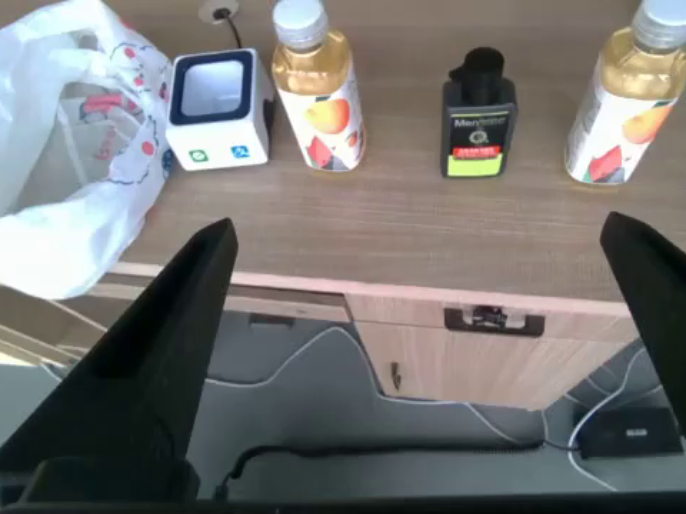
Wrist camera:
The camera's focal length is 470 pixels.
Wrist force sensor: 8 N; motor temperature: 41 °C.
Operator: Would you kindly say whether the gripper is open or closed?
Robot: It is open
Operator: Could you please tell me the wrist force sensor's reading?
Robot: 8 N
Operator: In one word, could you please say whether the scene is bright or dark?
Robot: Bright
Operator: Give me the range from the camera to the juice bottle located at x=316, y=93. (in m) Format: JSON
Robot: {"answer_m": 0.385}
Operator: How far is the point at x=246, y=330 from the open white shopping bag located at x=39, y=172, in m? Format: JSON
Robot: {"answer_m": 0.702}
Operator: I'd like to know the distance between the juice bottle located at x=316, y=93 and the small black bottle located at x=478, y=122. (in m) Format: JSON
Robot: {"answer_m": 0.138}
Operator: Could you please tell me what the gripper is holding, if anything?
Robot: Nothing
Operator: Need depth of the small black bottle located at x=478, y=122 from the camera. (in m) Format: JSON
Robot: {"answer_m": 0.387}
